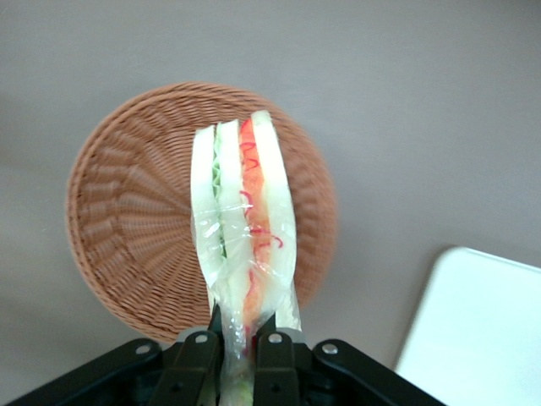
**Question:** From the camera, how far is the wrapped wedge at (246,228)?
**Answer:** 14.6 centimetres

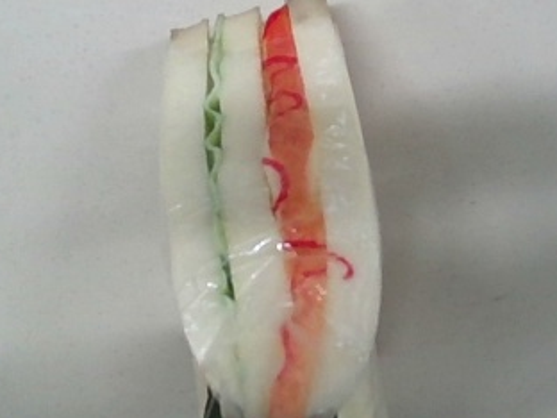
**Question:** From the camera, how far is the surface at (473,309)?
**Answer:** 24.3 centimetres

